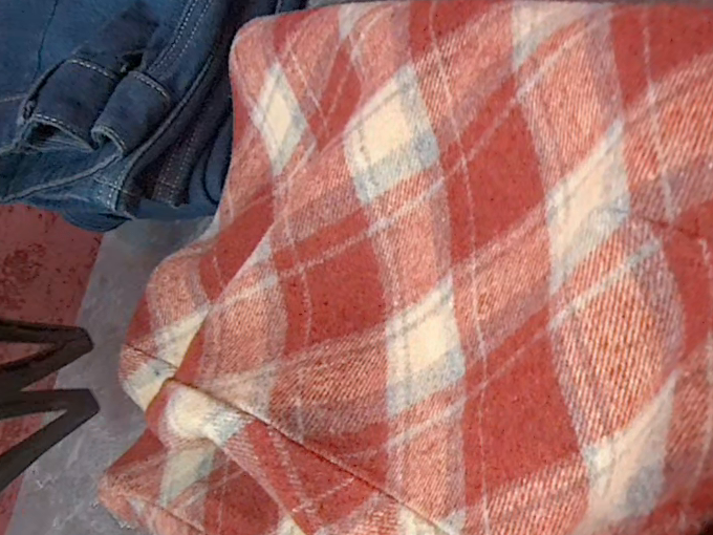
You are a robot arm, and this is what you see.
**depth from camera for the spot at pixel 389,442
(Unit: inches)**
11.0in.

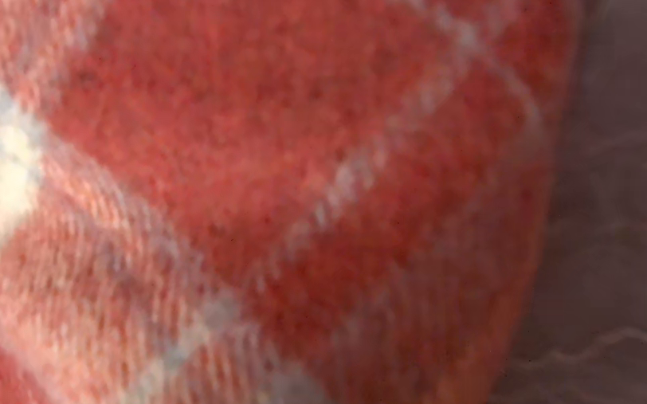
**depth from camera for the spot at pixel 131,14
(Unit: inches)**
2.6in.

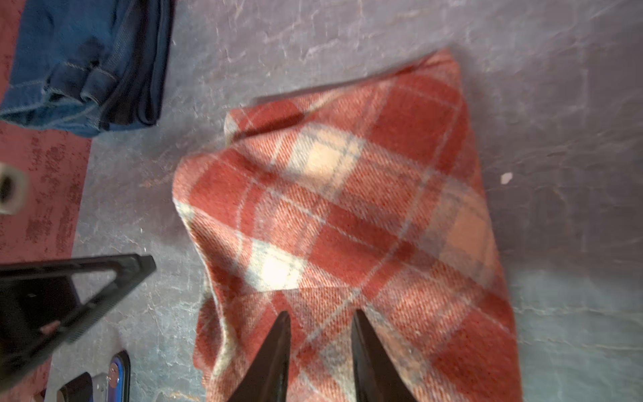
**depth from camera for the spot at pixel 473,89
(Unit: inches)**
6.2in.

